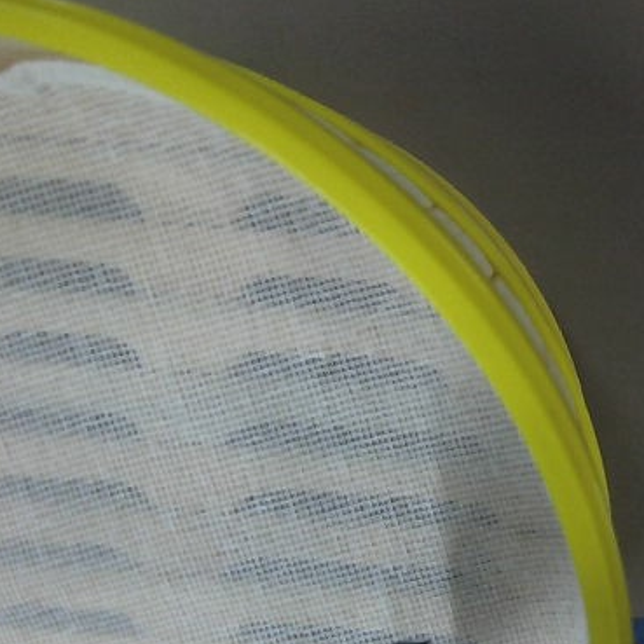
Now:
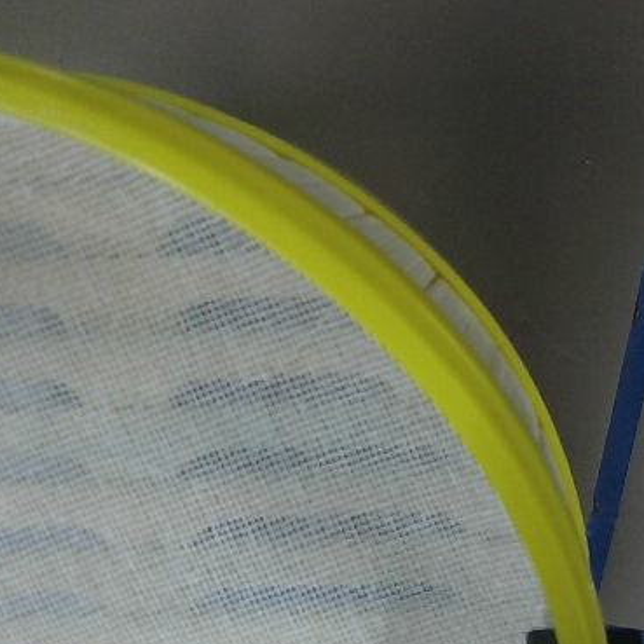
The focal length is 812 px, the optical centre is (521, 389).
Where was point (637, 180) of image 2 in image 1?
out of view
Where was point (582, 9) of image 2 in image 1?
out of view
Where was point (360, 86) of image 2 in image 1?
out of view
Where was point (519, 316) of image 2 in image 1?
out of view
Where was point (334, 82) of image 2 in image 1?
out of view
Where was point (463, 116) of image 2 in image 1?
out of view
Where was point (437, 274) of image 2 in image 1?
moved
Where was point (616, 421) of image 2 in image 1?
out of view
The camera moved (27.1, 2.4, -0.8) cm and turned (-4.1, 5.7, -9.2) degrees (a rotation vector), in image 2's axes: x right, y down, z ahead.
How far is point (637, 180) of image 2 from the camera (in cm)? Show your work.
In image 1: out of view, so can't triangulate
Depth by eye ≈ 25.9 cm
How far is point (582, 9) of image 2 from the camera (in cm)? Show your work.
In image 1: out of view, so can't triangulate
Depth by eye ≈ 24.6 cm
